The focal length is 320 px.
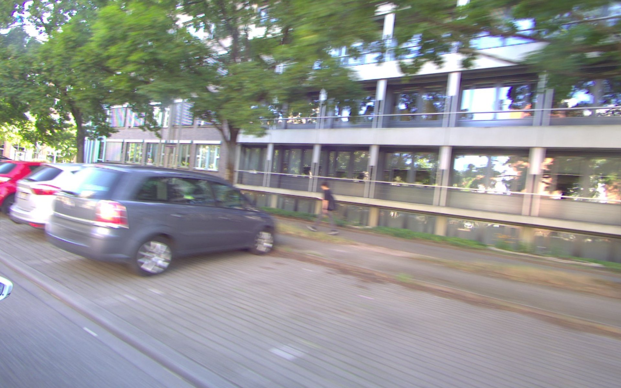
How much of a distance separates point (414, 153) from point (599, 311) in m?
13.3

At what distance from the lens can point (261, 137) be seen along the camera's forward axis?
8561 mm

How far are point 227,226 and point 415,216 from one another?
44.8ft

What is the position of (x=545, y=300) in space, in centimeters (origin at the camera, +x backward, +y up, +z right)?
(-544, -160, 398)

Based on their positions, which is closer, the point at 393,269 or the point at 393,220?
the point at 393,269

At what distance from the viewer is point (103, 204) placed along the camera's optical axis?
4233 mm

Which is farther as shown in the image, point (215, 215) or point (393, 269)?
point (393, 269)

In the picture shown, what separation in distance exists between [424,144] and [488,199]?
13.3 ft

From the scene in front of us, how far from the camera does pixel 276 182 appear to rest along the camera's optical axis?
897 inches

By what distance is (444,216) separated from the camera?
16590 millimetres

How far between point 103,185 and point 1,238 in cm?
385

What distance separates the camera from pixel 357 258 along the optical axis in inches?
293

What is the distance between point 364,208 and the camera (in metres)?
19.1

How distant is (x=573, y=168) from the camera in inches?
555

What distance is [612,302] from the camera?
18.5 feet

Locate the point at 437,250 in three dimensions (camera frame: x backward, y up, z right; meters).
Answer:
(-10.06, -1.44, 3.95)

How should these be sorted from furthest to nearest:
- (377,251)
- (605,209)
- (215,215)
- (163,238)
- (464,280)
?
1. (605,209)
2. (377,251)
3. (464,280)
4. (215,215)
5. (163,238)

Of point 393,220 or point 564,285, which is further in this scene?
point 393,220

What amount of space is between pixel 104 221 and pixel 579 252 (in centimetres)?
1728

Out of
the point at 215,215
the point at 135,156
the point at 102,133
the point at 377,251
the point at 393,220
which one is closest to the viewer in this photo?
the point at 215,215

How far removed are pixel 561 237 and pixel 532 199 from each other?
1926 mm

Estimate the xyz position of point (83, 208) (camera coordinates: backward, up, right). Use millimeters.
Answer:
(-4276, -70, -3056)

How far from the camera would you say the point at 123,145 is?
111 feet
